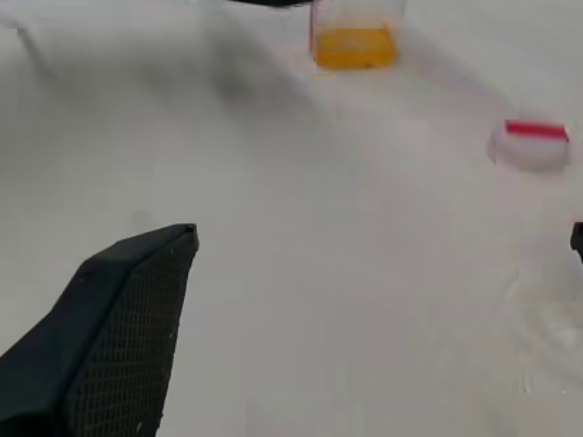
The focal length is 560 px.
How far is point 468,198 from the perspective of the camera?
0.875ft

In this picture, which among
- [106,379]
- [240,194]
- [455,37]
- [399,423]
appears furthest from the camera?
[455,37]

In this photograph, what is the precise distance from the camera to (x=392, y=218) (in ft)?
0.846

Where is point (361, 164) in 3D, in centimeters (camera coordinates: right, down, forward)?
(3.6, -2.8, 28.7)

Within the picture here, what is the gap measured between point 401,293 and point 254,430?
7.9 centimetres

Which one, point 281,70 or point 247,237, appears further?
point 281,70

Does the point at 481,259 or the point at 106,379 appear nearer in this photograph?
the point at 106,379

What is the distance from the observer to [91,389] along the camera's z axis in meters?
0.066

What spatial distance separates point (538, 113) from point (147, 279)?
300 mm

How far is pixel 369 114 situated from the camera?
12.61 inches

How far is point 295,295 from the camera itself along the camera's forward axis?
22.8cm

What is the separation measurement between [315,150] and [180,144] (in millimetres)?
72

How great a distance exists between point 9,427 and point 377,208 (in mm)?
217

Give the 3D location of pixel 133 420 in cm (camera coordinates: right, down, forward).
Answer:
(-2.1, 2.6, 7.6)

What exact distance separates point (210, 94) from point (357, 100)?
0.287ft

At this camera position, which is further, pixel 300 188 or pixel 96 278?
pixel 300 188

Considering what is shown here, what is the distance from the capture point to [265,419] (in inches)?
7.57

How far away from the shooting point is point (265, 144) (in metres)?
0.300

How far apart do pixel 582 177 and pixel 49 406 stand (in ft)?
0.925

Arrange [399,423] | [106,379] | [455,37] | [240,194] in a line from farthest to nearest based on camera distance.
[455,37], [240,194], [399,423], [106,379]

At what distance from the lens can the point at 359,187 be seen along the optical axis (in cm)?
27.4

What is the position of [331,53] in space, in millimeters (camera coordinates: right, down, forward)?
(26, -106, 352)

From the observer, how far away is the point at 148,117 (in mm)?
316
